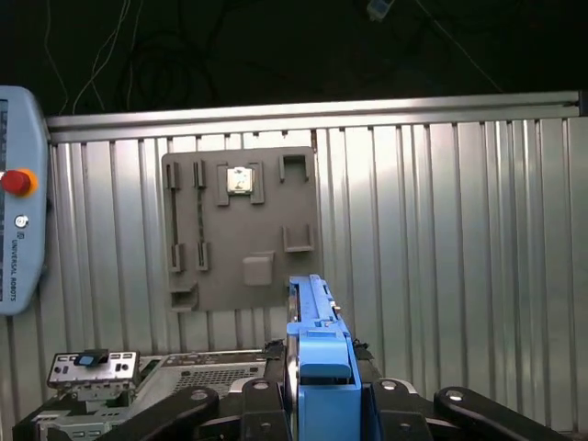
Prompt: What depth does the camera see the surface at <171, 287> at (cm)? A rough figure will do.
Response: Approx. 47 cm.

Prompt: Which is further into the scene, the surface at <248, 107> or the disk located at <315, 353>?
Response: The surface at <248, 107>.

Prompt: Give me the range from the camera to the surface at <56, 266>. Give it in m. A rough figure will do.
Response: Approx. 0.50 m.

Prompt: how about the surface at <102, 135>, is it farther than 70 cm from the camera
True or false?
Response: False.

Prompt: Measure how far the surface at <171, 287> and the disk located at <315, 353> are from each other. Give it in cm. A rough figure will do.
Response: Approx. 39 cm.

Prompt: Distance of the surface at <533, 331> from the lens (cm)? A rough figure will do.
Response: Approx. 52 cm.

